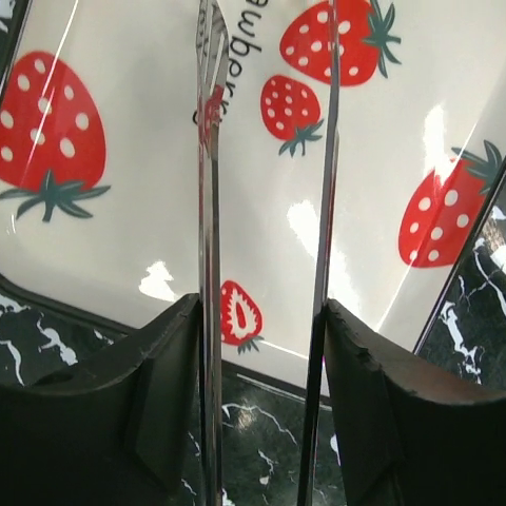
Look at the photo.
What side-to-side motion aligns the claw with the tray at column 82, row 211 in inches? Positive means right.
-4.0
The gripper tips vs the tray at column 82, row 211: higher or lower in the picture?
lower
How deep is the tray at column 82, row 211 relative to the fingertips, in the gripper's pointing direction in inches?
3.3
